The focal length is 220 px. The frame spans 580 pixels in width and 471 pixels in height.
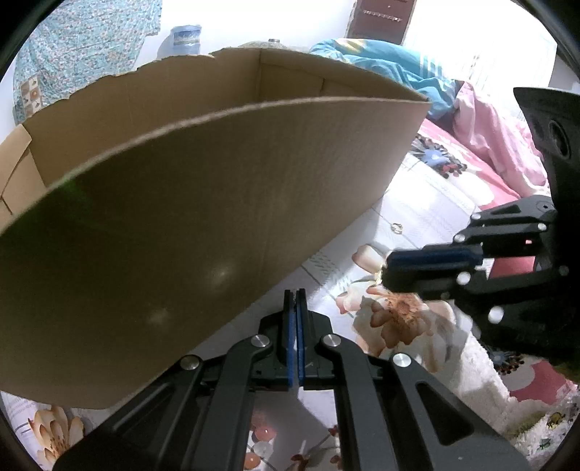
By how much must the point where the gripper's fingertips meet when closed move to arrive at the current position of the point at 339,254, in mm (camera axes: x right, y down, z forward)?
(37, -27, 32)

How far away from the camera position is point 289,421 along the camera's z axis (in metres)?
0.090

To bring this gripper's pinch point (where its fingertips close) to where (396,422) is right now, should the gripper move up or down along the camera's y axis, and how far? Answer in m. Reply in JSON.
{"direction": "down", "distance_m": 0.019}

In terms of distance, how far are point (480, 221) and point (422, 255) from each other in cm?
5.5

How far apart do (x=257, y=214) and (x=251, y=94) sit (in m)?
0.266

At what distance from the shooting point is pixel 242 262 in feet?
0.260

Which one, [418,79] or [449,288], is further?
[418,79]

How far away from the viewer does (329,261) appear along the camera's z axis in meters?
0.158

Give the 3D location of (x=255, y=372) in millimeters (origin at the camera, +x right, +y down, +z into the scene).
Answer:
(-12, 44, 66)

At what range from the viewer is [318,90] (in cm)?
19.6

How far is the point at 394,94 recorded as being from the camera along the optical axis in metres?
0.149

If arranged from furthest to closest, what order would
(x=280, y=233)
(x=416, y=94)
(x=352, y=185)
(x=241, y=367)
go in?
(x=416, y=94) → (x=352, y=185) → (x=280, y=233) → (x=241, y=367)

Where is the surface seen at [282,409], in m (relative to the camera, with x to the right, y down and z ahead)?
(-0.004, 0.088, 0.095)

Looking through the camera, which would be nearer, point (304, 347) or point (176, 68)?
point (304, 347)

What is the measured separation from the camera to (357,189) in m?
0.121

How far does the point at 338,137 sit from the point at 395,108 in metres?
0.042

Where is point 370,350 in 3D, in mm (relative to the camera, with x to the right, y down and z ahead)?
(50, 66, 121)

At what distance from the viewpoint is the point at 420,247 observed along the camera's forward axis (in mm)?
182

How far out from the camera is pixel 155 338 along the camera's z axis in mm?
67

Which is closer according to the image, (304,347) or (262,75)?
(304,347)

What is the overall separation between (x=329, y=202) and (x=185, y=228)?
0.071 m

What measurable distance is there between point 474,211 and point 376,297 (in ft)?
0.655

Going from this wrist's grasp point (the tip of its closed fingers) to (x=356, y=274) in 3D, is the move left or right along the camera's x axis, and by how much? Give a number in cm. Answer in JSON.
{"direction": "right", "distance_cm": 4.8}

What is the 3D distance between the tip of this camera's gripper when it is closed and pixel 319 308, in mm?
20

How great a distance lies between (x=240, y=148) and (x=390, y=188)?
225mm

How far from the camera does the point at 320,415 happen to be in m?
0.094

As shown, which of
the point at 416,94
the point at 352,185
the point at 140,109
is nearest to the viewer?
the point at 352,185
